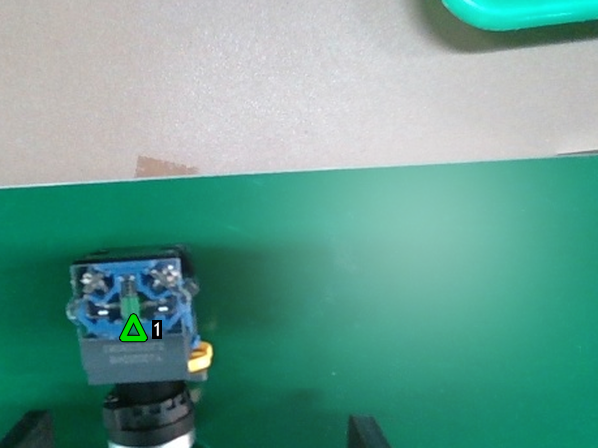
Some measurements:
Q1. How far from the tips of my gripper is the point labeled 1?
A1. 4.3 centimeters

